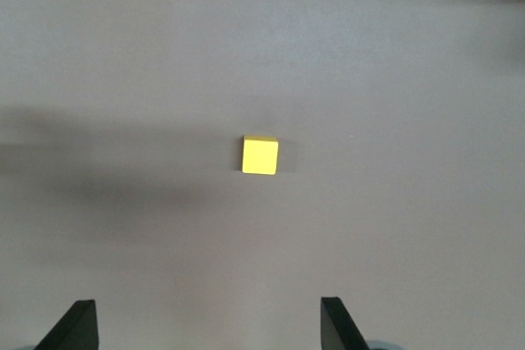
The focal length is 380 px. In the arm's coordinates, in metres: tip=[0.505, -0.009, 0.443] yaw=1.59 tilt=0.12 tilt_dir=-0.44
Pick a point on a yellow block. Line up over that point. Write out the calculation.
Yellow block: pixel (259, 147)
Where the gripper would land: (239, 142)
Error right in the image ~ 0.030 m
Error up in the image ~ -0.001 m
Image right, in the arm's axes = (cos(yaw), sin(yaw)) = (cos(1.59), sin(1.59)) = (-0.019, 1.000)
Image up, in the arm's axes = (-sin(yaw), cos(yaw)) = (-1.000, -0.019)
Move = error right * image right + error up * image up = 0.030 * (-0.019, 1.000) + (-0.001) * (-1.000, -0.019) = (0.000, 0.030) m
Target = tip + move = (0.505, -0.009) + (0.000, 0.030) = (0.505, 0.021) m
Distance to move = sqrt(0.000**2 + 0.030**2) = 0.030 m
Already lined up (within 0.02 m)? 0.030 >= 0.02, so no
